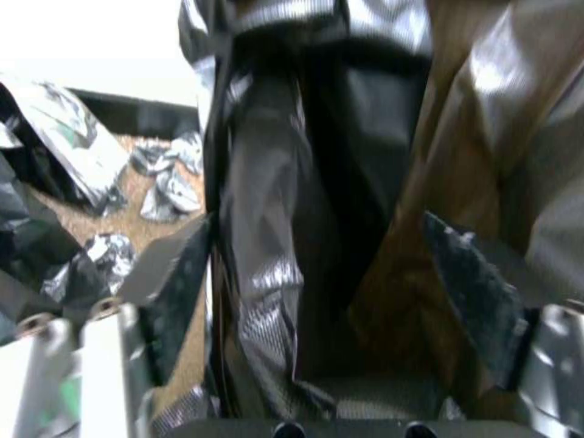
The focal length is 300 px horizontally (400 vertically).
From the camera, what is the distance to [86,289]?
0.912 feet

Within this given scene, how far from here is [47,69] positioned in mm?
364

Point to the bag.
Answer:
(267, 201)

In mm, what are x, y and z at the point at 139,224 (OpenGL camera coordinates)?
(-188, -6, -369)

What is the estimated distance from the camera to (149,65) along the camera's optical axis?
15.13 inches

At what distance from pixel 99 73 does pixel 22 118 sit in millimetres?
122

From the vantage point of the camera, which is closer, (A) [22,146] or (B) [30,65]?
(A) [22,146]

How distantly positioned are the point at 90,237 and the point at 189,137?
17.2cm

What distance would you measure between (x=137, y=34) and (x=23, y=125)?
0.145 metres

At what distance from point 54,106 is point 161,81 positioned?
132 millimetres

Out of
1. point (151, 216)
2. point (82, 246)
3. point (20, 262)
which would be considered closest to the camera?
point (20, 262)

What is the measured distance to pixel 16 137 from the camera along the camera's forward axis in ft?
0.908

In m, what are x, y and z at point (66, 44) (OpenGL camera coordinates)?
(-0.267, 0.156, -0.351)

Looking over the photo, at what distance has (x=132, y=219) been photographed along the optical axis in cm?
37.0

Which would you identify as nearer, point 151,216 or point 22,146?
point 22,146

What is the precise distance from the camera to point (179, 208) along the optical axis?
1.295 feet

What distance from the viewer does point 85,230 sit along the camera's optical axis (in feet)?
1.094

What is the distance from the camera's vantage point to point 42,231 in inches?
10.36
